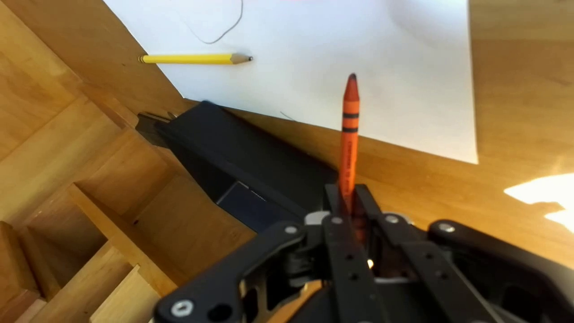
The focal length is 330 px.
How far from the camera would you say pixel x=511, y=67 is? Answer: Roughly 11.1 centimeters from the viewpoint.
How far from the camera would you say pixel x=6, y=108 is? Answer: Roughly 54.8 centimeters from the viewpoint.
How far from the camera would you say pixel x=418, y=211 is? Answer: Roughly 22.6 centimeters from the viewpoint.
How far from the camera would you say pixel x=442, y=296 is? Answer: Roughly 7.9 centimeters from the viewpoint.
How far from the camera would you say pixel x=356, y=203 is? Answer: Roughly 15.3 centimeters from the viewpoint.
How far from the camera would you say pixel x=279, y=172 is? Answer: Roughly 24.4 centimeters from the viewpoint.
